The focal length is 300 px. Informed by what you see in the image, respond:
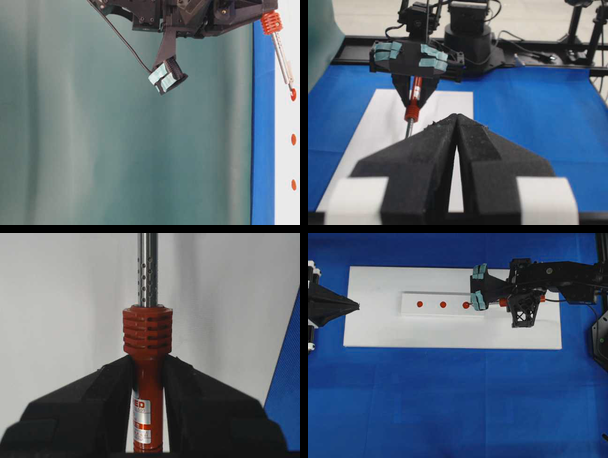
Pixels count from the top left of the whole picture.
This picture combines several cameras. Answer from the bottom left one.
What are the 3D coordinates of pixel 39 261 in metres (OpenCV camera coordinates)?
(-0.064, -0.053, 0.181)

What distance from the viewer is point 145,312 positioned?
14.3 centimetres

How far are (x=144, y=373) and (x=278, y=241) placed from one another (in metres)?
0.123

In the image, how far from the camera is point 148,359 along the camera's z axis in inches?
5.81

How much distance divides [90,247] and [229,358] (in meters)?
0.127

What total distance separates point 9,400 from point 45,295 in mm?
89

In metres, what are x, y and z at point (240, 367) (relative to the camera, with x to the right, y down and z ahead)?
(0.072, 0.013, 0.236)

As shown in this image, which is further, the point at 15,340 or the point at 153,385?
the point at 15,340

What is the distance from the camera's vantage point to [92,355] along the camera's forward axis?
0.215m

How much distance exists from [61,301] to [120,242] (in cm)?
5.3

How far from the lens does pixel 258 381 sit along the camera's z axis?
24.6 centimetres

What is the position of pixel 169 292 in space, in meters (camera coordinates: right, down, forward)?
(0.014, -0.038, 0.198)

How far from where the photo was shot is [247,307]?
21.2cm

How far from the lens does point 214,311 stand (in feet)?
0.688

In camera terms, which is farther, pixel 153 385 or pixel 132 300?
pixel 132 300

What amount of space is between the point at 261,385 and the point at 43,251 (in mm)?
189

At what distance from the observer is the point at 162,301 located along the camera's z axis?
20.1 centimetres

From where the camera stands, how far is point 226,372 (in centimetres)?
23.7

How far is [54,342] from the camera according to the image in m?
0.207

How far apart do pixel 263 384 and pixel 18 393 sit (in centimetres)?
19.1
